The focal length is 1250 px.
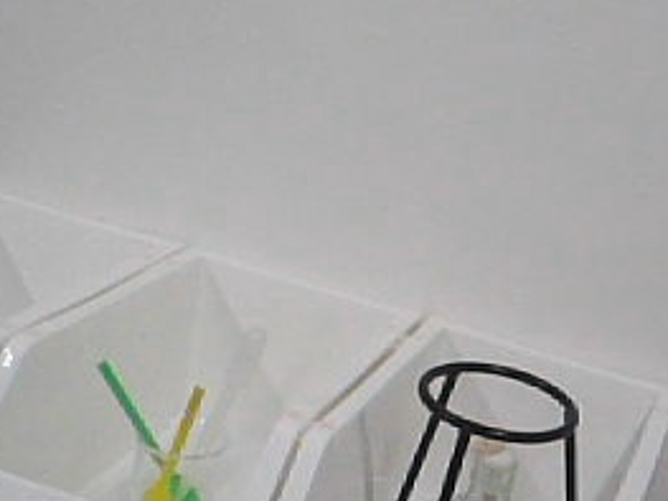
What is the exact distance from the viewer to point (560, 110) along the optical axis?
69.7 centimetres

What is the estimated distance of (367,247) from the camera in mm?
763

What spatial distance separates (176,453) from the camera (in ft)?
2.155

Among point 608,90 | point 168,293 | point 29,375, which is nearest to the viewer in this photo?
point 29,375

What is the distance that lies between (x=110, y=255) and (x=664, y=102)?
1.181 feet

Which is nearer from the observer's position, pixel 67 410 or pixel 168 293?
pixel 67 410

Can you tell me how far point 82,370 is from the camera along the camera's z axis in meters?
0.684

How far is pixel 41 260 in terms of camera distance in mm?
836

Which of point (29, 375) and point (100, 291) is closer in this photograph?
point (29, 375)

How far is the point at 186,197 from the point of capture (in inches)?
31.51

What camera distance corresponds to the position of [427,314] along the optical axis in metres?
0.758

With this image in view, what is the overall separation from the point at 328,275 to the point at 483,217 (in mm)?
108

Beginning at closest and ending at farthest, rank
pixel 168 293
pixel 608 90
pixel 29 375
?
pixel 29 375 < pixel 608 90 < pixel 168 293

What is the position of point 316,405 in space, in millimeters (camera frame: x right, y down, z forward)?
(-9, 77, 622)

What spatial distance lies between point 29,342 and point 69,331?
0.032 meters

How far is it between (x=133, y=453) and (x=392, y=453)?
15.8 cm

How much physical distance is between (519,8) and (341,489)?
0.916 ft

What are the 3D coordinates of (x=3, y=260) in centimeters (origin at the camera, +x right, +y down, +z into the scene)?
(-21.2, 0.7, 84.4)

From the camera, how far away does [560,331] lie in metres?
0.730

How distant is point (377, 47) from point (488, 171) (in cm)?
9.7

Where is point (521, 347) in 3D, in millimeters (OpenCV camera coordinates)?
(111, 58, 739)

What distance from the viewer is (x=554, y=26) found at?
2.255ft

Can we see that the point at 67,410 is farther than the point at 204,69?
No
